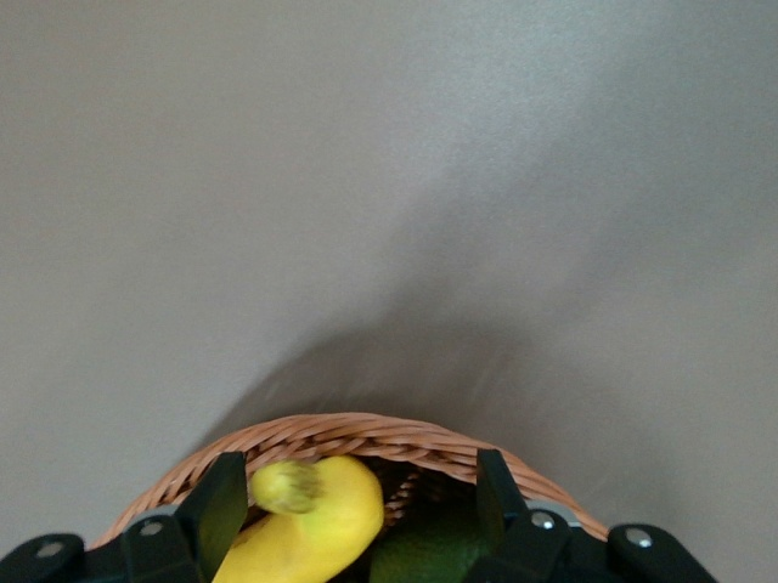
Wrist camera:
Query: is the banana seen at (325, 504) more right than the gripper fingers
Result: no
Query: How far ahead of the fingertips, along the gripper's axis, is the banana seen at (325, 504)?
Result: 7 mm
